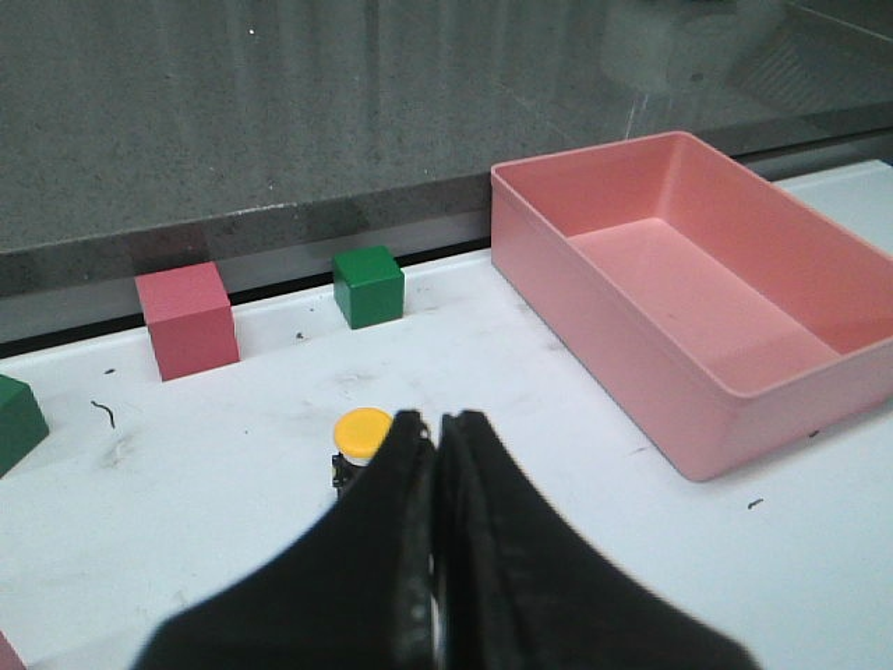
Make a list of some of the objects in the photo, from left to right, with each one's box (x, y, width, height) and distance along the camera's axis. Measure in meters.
1. green cube: [0, 375, 49, 101]; 0.462 m
2. red cube: [135, 262, 105, 119]; 0.507 m
3. green cube: [333, 246, 72, 83]; 0.568 m
4. pink plastic bin: [491, 133, 402, 347]; 0.633 m

